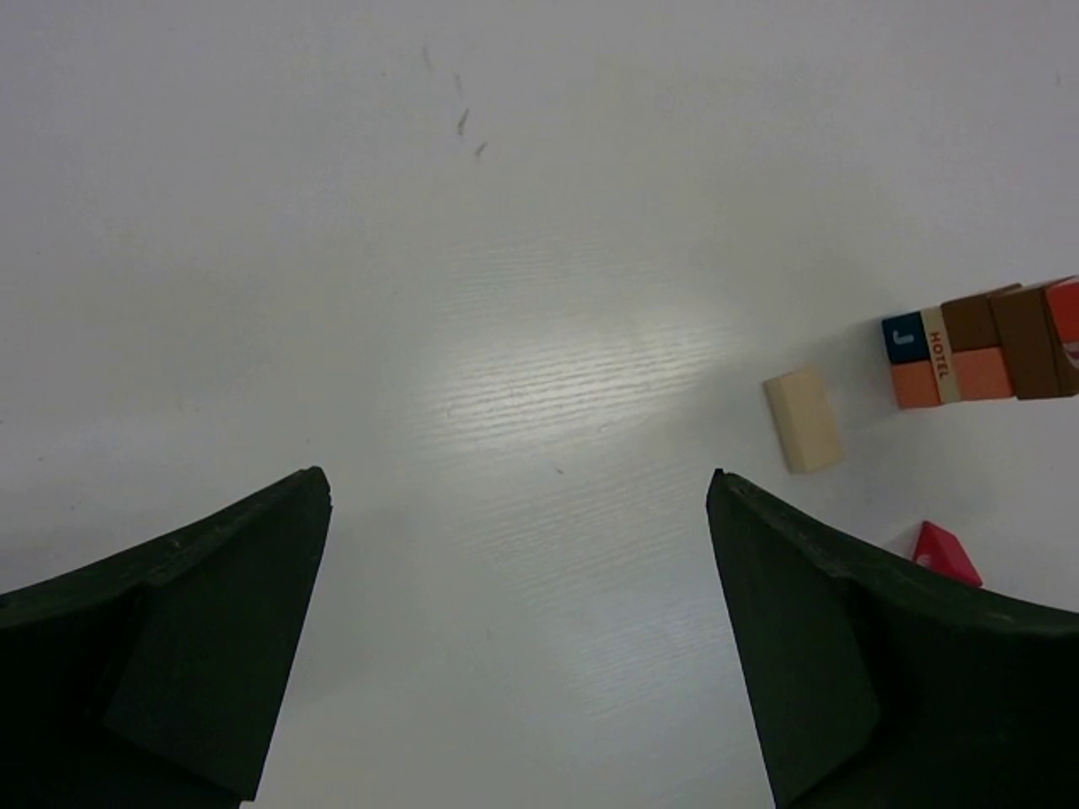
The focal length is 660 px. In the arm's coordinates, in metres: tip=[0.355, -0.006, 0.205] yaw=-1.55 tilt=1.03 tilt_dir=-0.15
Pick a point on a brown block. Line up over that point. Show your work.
Brown block: pixel (968, 316)
Where the gripper would land: (426, 494)
Offset right in the image ~ 0.302 m
Offset up in the image ~ 0.098 m
Image right, in the arm's axes = (cos(yaw), sin(yaw)) = (cos(-1.55), sin(-1.55)) = (0.021, -1.000)
Image up, in the arm's axes = (-sin(yaw), cos(yaw)) = (1.000, 0.021)
Move = offset right * image right + offset up * image up = 0.302 * (0.021, -1.000) + 0.098 * (1.000, 0.021) = (0.104, -0.300) m
New position = tip + move = (0.355, -0.006) + (0.104, -0.300) = (0.459, -0.306) m
Distance to move = sqrt(0.104**2 + (-0.300)**2) = 0.318 m
Lined up before the move (within 0.02 m)? 0.318 >= 0.02, so no
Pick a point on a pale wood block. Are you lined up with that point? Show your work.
Pale wood block: pixel (799, 403)
Where the gripper would land: (426, 494)
Offset right in the image ~ 0.220 m
Offset up in the image ~ 0.050 m
Image right, in the arm's axes = (cos(yaw), sin(yaw)) = (cos(-1.55), sin(-1.55)) = (0.021, -1.000)
Image up, in the arm's axes = (-sin(yaw), cos(yaw)) = (1.000, 0.021)
Move = offset right * image right + offset up * image up = 0.220 * (0.021, -1.000) + 0.050 * (1.000, 0.021) = (0.055, -0.219) m
New position = tip + move = (0.355, -0.006) + (0.055, -0.219) = (0.410, -0.225) m
Distance to move = sqrt(0.055**2 + (-0.219)**2) = 0.226 m
Lined up (within 0.02 m)? 0.226 >= 0.02, so no
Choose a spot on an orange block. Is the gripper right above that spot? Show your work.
Orange block: pixel (980, 369)
Where the gripper would land: (426, 494)
Offset right in the image ~ 0.310 m
Offset up in the image ~ 0.067 m
Image right, in the arm's axes = (cos(yaw), sin(yaw)) = (cos(-1.55), sin(-1.55)) = (0.021, -1.000)
Image up, in the arm's axes = (-sin(yaw), cos(yaw)) = (1.000, 0.021)
Move = offset right * image right + offset up * image up = 0.310 * (0.021, -1.000) + 0.067 * (1.000, 0.021) = (0.074, -0.309) m
New position = tip + move = (0.355, -0.006) + (0.074, -0.309) = (0.429, -0.315) m
Distance to move = sqrt(0.074**2 + (-0.309)**2) = 0.318 m
Lined up (within 0.02 m)? 0.318 >= 0.02, so no
